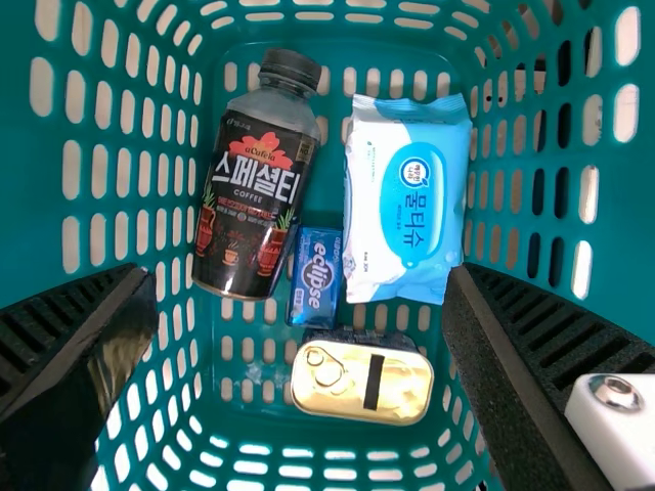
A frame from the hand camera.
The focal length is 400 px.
camera frame is x right, y down, z forward. where is the blue-and-white packet, in cm? Answer: (5.5, -2.3, 26.6)
Tell me the coordinates of the bottle in the camera's frame of reference, where the axes are x right, y down, z forward, in cm. Answer: (-4.9, -1.9, 25.1)
Report x, y, z in cm for the small blue pack, relative to the camera, with axes x right, y down, z forward. Answer: (-1.0, 3.2, 30.1)
